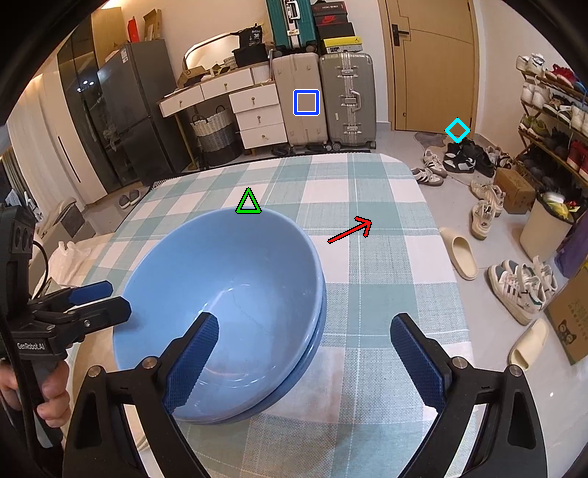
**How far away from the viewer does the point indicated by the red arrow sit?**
Approximately 13.1 inches

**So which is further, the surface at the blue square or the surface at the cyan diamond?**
The surface at the cyan diamond

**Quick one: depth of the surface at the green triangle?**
Approximately 16.9 inches

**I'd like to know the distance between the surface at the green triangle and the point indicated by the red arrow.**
Approximately 9.4 inches

